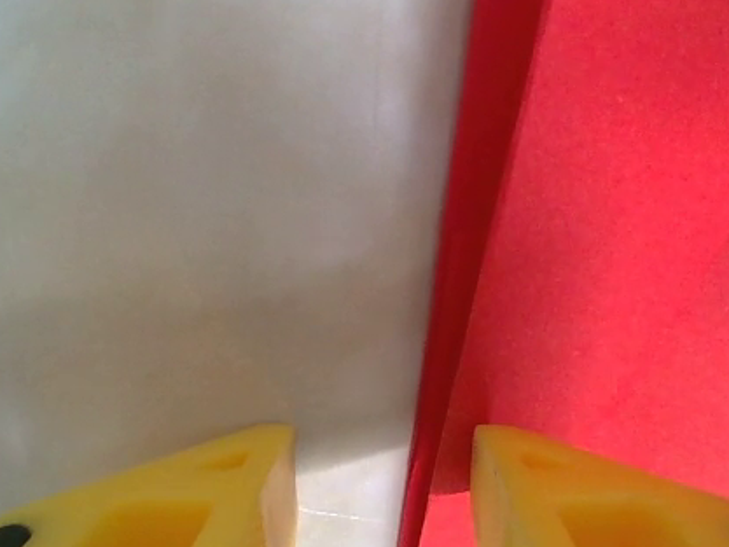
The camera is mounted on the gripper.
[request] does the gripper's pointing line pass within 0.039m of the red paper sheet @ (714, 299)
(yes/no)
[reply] No
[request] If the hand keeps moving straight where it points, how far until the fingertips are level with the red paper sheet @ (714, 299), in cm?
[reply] 2.1
